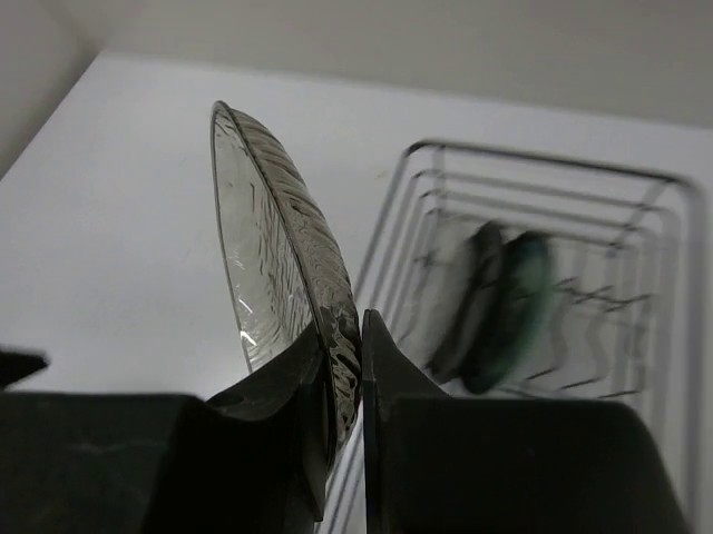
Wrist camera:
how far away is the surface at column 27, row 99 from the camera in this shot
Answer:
It's about 697 mm away.
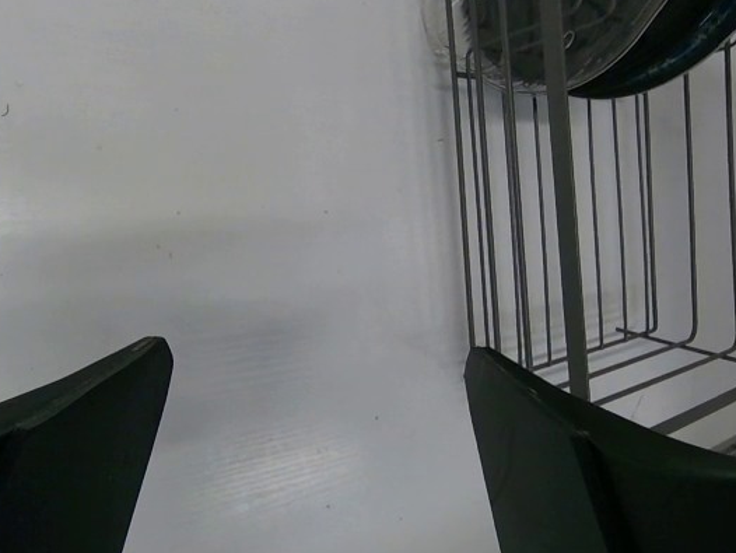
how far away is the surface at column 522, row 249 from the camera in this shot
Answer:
It's about 388 mm away.
